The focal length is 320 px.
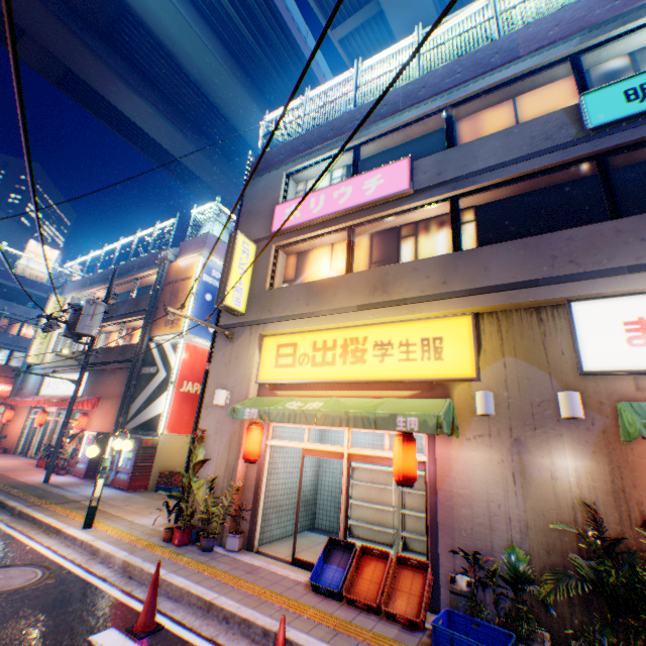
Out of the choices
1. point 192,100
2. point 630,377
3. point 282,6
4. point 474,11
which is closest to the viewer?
point 630,377

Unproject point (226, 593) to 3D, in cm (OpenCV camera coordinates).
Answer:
(-166, 466, 557)

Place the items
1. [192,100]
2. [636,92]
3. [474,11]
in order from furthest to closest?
[192,100] > [474,11] > [636,92]

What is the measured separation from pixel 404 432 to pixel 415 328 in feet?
7.33

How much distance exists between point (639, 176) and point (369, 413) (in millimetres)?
7099

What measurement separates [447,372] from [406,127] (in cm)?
726

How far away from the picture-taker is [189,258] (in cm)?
1758

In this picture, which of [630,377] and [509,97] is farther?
[509,97]

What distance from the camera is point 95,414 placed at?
17641mm

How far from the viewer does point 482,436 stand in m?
5.98

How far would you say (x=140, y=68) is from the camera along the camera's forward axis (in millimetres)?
22438

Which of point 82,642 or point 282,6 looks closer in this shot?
point 82,642

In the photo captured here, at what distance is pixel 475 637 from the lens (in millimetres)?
4551

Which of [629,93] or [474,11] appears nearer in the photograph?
[629,93]

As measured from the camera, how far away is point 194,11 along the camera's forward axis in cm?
1883

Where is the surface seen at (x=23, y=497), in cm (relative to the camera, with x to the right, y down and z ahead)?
(-990, 576, 1069)

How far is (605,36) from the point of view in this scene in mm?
7055

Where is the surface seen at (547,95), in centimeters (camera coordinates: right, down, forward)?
(551, -559, 793)

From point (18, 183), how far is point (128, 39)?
76.4m

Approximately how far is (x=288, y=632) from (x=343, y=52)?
1009 inches

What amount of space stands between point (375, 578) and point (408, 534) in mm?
2923

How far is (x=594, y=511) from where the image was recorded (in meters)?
4.52

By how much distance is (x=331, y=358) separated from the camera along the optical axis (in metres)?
8.04
